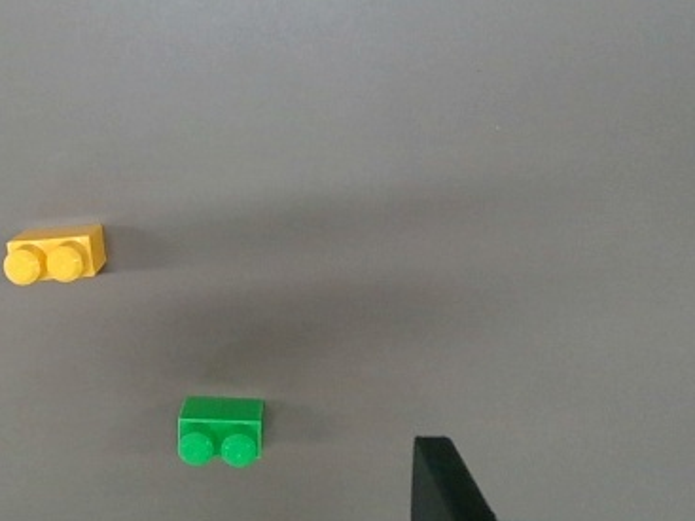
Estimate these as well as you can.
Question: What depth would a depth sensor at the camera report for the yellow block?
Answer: About 521 millimetres

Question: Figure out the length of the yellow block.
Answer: About 71 millimetres

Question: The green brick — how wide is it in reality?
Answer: About 62 millimetres

